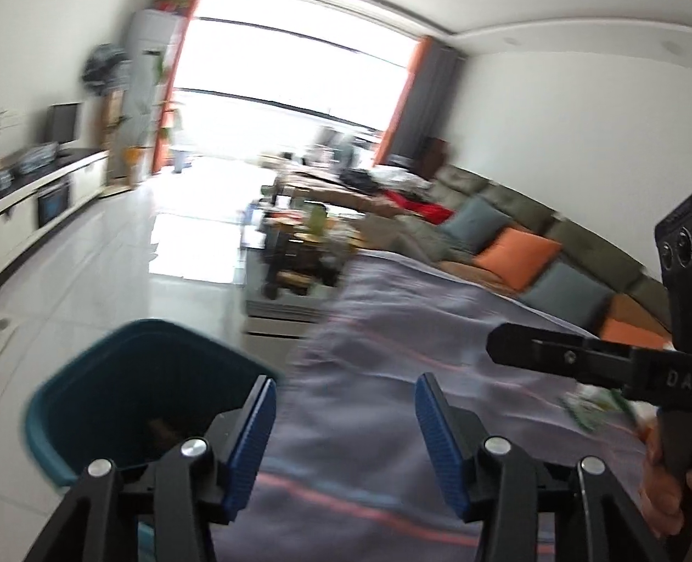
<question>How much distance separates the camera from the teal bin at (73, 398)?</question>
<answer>Approximately 7.7 in.</answer>
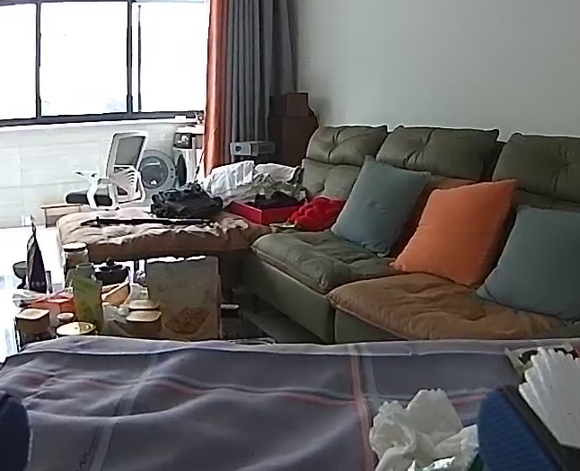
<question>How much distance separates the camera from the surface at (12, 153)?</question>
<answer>Approximately 161.1 in.</answer>
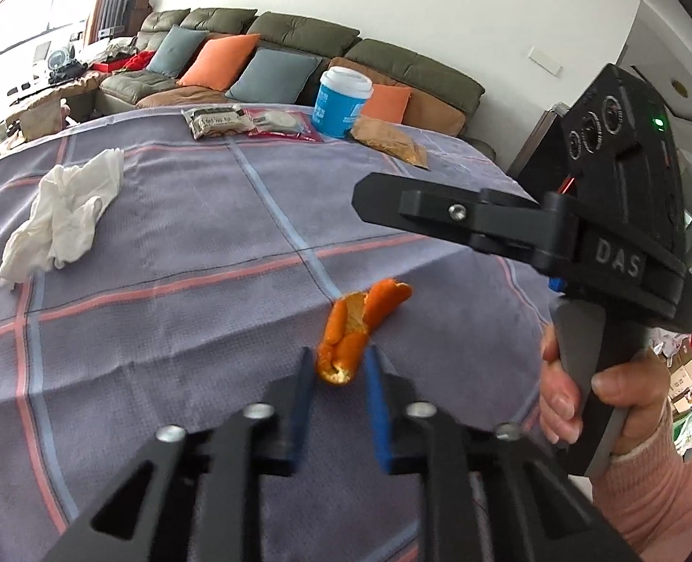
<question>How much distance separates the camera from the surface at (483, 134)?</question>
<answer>Approximately 50.3 in.</answer>
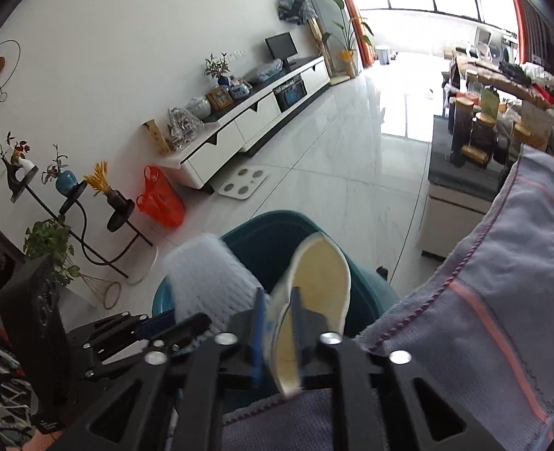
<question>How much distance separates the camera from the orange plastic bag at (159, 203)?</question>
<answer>Approximately 52.0 in.</answer>
